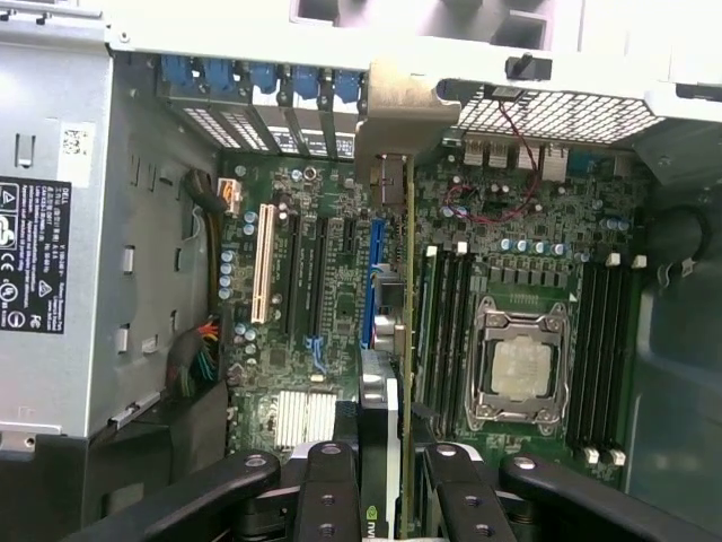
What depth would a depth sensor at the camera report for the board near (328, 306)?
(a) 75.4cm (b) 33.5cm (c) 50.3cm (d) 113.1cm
(b)
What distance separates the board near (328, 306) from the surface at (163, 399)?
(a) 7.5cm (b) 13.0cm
(b)
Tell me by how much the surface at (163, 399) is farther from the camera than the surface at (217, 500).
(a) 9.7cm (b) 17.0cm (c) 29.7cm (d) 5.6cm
(b)
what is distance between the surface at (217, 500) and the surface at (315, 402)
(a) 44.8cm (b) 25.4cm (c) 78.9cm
(b)
